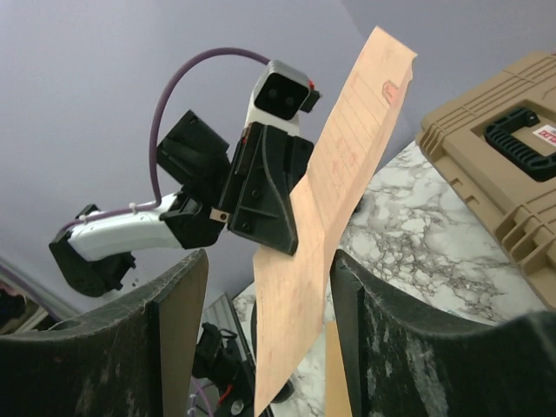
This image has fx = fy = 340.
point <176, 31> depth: 76.6 centimeters.
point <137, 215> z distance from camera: 45.1 centimeters.
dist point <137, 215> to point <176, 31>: 52.0 centimeters.
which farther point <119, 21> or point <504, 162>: Point <119, 21>.
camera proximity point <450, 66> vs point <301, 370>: Point <301, 370>.
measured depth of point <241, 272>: 100.0 centimeters.
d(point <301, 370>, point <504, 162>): 48.8 centimeters.
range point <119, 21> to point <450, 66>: 72.8 centimeters.
